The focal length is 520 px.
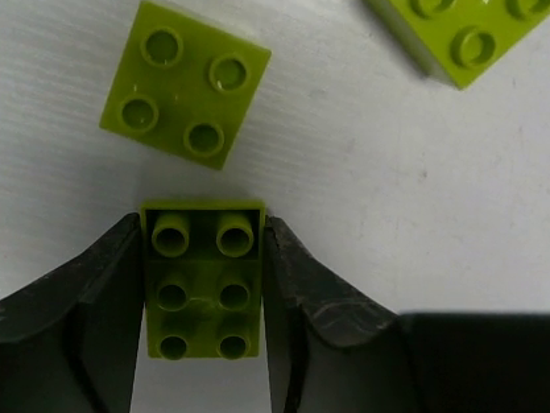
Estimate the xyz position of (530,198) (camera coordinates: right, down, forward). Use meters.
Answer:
(0.077, -0.003, 0.165)

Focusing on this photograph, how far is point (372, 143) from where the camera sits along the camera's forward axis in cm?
15.0

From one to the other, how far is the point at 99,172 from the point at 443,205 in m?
0.10

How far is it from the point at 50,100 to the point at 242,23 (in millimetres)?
54

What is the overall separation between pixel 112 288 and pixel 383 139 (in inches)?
3.47

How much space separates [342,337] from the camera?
0.221 ft

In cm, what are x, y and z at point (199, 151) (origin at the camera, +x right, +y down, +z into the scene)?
(-1.8, -1.3, 12.1)

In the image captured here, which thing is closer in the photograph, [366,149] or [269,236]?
[269,236]

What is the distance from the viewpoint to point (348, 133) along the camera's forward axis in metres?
0.15

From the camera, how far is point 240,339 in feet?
0.50

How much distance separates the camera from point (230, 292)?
146 millimetres

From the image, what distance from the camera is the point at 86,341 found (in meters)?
0.08

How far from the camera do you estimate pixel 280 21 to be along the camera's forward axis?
131mm

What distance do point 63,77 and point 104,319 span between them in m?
0.07

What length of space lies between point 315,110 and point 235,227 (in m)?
0.04

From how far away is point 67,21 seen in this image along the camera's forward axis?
0.403 ft

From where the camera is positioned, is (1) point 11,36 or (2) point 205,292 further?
(2) point 205,292

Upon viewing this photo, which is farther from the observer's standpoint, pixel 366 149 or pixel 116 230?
pixel 366 149

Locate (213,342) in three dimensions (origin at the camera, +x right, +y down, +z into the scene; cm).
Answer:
(-1.8, 3.8, 14.9)

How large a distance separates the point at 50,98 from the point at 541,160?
0.465 feet

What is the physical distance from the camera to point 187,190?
0.483 feet
